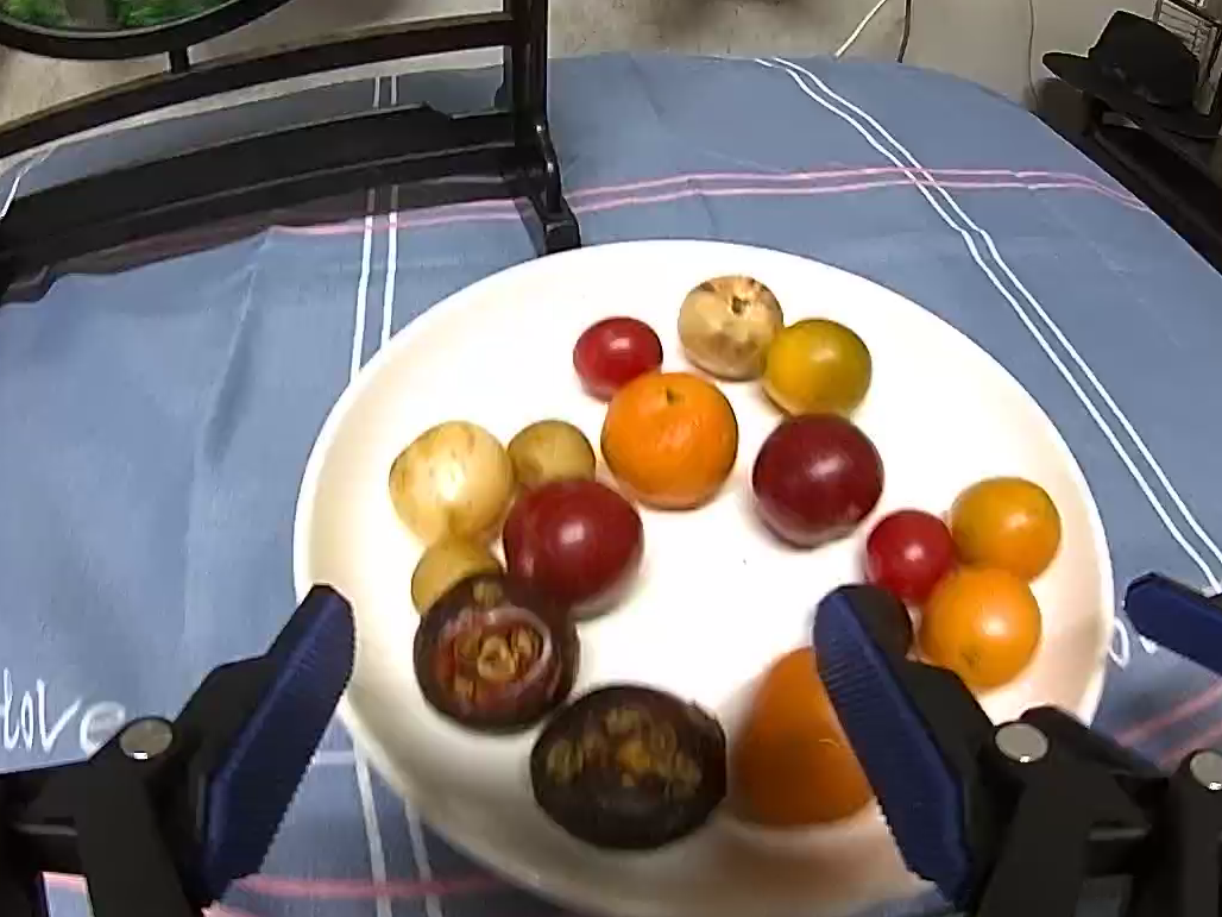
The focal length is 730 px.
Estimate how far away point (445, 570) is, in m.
0.187
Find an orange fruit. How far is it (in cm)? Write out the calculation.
Position in the image: (671, 435)
Endpoints: (600, 435), (738, 444)
Apparent size = √((738 − 600)² + (444 − 435)²) = 138 px
True size ≈ 4.3 cm
Depth = focal length × true size ÷ apparent size = 730 × 4.3 ÷ 138 = 22.7 cm
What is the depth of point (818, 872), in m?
0.137
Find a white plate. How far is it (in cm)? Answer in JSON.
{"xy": [716, 602], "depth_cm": 21.2}
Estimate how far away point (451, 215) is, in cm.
37.7
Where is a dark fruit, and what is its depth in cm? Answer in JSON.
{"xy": [630, 764], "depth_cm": 14.8}
